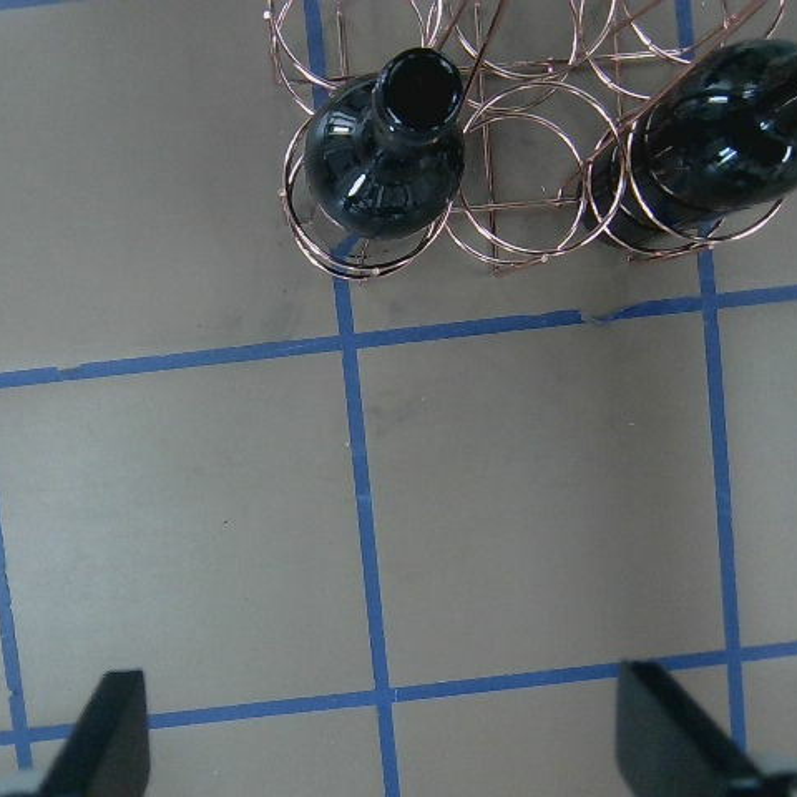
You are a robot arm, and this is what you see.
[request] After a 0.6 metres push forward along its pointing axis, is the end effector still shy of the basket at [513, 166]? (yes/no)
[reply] no
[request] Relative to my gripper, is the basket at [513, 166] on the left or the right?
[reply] right
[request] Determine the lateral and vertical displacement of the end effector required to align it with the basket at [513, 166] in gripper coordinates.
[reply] right 0.112 metres, up 0.169 metres
